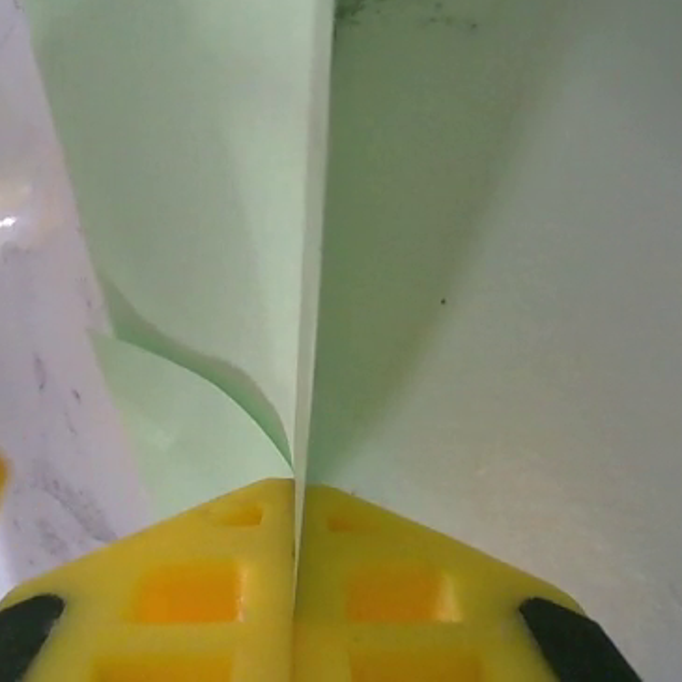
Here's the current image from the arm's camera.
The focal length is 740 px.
Depth-wise, along the approach, the paper located at [182, 66] lies in front of the fingers by 47 mm.
Viewed through the wrist-mounted camera, the paper located at [182, 66] is displaced vertically from the gripper's boresight by 48 mm up.
In the left-right direction, the paper located at [182, 66] is displaced from the claw by 18 mm to the left.
